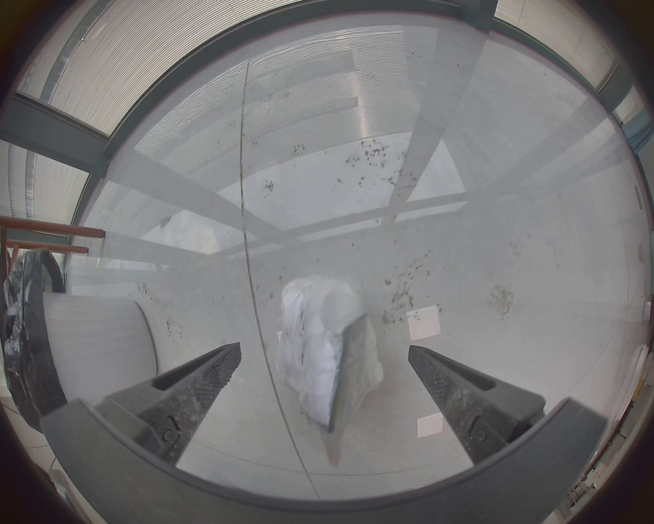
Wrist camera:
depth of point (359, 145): 16.6 cm.
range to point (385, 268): 15.4 cm.
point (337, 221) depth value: 16.4 cm.
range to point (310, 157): 17.5 cm.
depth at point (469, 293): 13.6 cm.
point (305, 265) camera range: 16.7 cm.
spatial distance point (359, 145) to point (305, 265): 13.9 cm.
